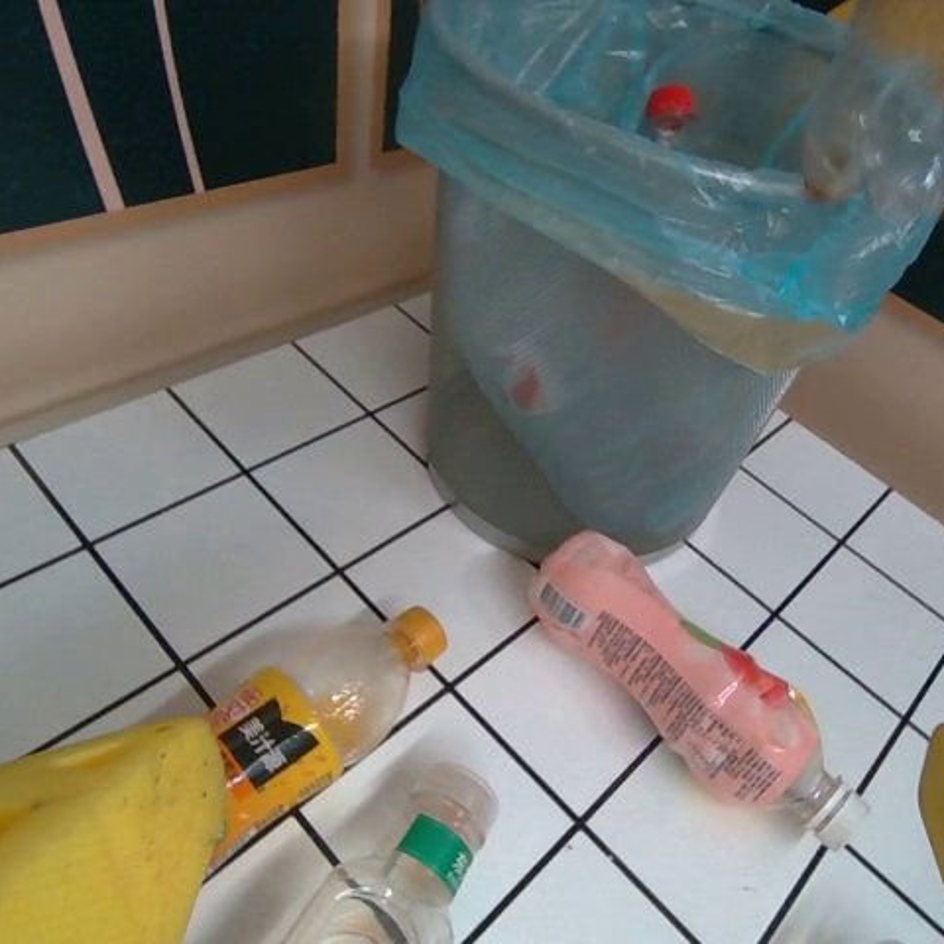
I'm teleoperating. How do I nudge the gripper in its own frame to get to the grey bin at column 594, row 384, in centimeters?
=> 1.4 cm to the right / 6.2 cm down / 30.8 cm forward
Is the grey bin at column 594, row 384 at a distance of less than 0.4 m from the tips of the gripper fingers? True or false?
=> True
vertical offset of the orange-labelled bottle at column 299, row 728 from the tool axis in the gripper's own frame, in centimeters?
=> 17.6 cm down
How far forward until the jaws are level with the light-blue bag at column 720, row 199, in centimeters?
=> 24.0 cm
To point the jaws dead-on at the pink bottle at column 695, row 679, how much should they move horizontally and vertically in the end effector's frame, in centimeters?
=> 6.5 cm to the right / 19.6 cm down
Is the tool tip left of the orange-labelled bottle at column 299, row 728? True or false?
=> False
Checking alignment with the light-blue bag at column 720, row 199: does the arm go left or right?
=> Right
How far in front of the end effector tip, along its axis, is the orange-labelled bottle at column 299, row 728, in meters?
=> 0.184 m
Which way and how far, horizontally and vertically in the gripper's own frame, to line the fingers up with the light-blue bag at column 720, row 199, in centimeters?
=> 5.7 cm to the right / 3.6 cm up
